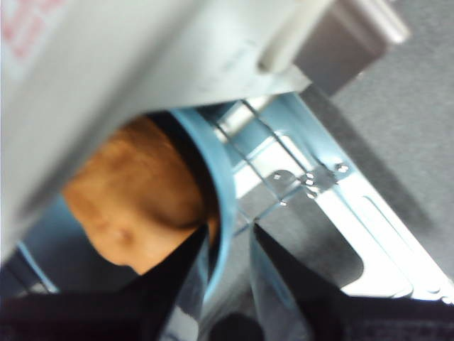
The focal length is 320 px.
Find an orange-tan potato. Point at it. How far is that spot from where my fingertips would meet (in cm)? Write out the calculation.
Where the fingertips would meet: at (232, 231), depth ≈ 13.4 cm
Orange-tan potato: at (137, 206), depth ≈ 13.7 cm
Ahead = object depth - fingertip depth = 13.7 - 13.4 = 0.3 cm
Right of the fingertips ≈ -4.0 cm
Down from the fingertips ≈ -1.0 cm
Distance = √(ahead² + right² + down²) = √(0.3² + (-4.0)² + (-1.0)²) = 4.1 cm
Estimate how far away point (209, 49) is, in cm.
5.6
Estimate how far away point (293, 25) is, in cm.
7.2
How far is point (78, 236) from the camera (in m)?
0.18
